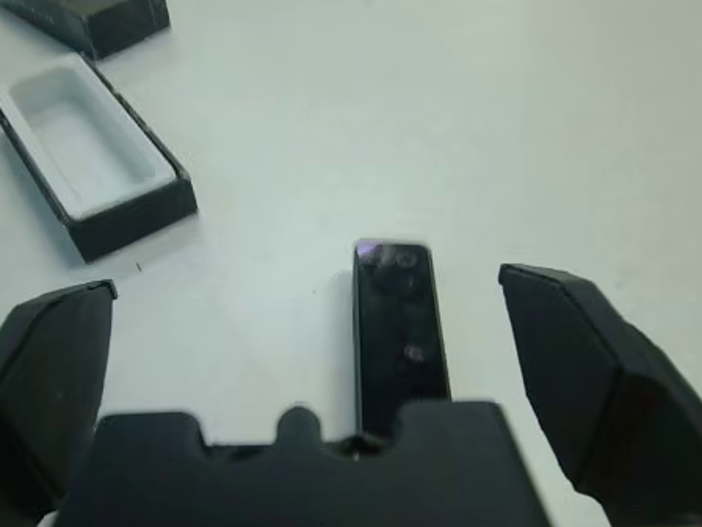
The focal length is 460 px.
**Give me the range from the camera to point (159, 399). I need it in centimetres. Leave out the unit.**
14.3

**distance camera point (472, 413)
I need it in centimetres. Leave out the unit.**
6.0

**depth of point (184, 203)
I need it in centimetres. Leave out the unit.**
18.6

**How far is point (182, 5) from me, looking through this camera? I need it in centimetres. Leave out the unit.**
30.7

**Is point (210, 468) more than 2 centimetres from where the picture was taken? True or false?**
true

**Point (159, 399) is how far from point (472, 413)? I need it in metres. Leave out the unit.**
0.116

